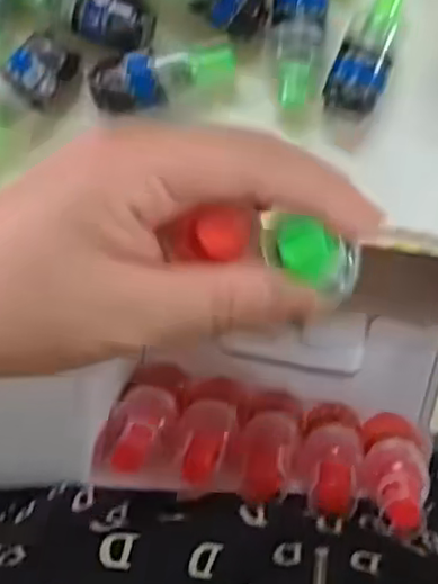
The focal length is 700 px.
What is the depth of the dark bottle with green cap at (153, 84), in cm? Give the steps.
Opposite edges: (88, 88), (237, 67)
Actual size ≈ 8.0 cm
Size in pixels = √((237 - 88)² + (88 - 67)²) = 150 px
Depth = focal length × actual size / size in pixels = 700 × 8.0 / 150 = 37.3 cm
